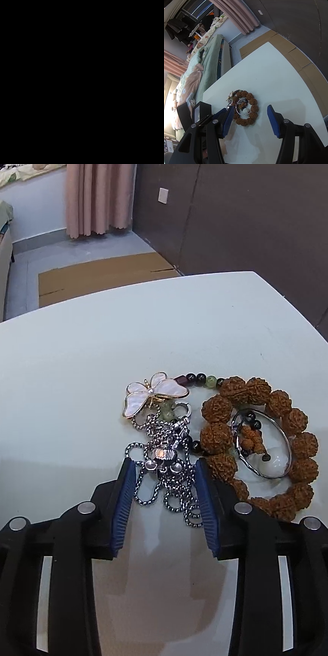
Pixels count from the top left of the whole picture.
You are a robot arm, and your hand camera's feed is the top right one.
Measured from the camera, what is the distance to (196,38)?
54.19 inches

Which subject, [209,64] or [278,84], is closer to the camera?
[278,84]

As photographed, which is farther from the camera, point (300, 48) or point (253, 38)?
point (253, 38)

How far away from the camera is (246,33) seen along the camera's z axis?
4.942 feet

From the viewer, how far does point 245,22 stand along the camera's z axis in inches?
46.12

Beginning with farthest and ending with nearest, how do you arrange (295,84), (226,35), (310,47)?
(226,35) > (310,47) > (295,84)

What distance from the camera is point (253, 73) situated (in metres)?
0.243

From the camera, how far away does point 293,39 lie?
0.649m

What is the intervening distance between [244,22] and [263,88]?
4.980 feet

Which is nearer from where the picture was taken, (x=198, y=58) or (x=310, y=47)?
(x=310, y=47)

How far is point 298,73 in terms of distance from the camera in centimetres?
56.2

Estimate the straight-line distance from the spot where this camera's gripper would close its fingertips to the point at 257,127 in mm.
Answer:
77

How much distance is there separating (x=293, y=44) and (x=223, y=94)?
0.906 metres

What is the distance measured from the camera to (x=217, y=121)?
7.7 centimetres

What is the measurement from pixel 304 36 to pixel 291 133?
2.298 feet

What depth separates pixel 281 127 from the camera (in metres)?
0.066

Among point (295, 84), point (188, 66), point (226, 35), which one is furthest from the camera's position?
point (226, 35)

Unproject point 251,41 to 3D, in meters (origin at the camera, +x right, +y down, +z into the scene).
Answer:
(0.089, -0.701, 1.220)

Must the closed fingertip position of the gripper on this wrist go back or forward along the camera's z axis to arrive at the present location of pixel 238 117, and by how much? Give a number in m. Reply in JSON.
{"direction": "forward", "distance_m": 0.074}

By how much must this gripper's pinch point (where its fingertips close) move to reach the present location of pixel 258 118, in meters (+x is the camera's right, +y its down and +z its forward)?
(0.022, 0.045, 0.044)

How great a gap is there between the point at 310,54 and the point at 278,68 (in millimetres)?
612

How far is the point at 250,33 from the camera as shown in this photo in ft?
4.651

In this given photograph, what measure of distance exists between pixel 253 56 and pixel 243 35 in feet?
5.162

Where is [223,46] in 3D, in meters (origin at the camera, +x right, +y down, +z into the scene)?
(-0.383, -0.603, 1.180)

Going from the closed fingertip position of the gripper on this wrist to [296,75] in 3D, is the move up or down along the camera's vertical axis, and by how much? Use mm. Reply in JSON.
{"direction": "up", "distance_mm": 60}

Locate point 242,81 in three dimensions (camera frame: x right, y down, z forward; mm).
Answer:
(-10, -2, 258)

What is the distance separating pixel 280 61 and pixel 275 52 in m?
0.043
